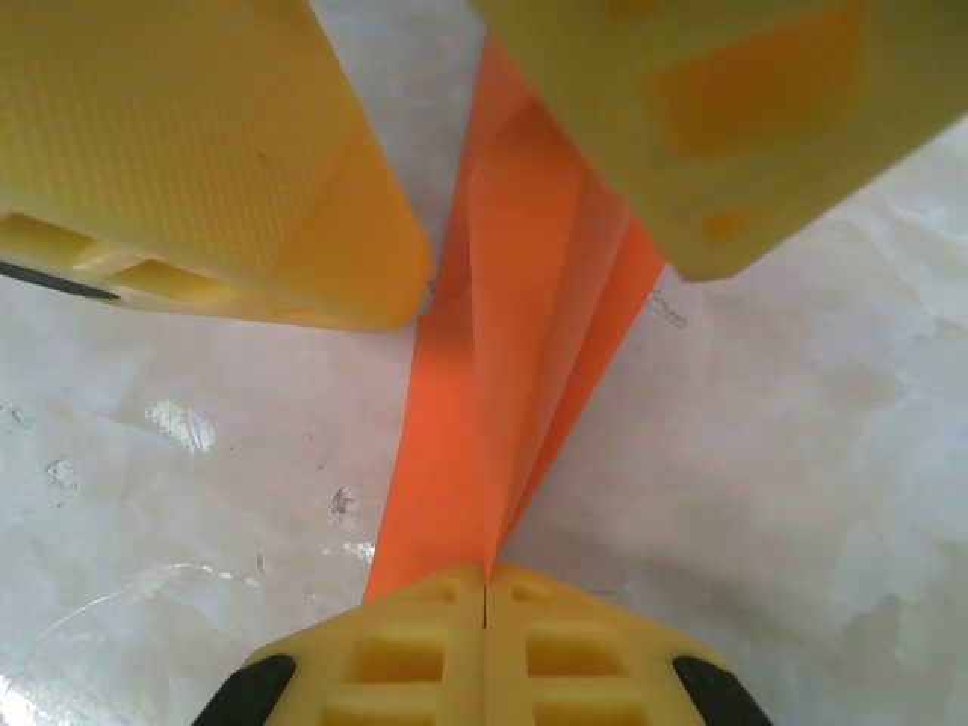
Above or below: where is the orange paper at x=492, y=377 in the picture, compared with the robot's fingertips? above
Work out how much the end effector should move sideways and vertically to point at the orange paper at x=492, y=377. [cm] right 0.1 and up 2.1
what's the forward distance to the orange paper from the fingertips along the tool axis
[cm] 3.4
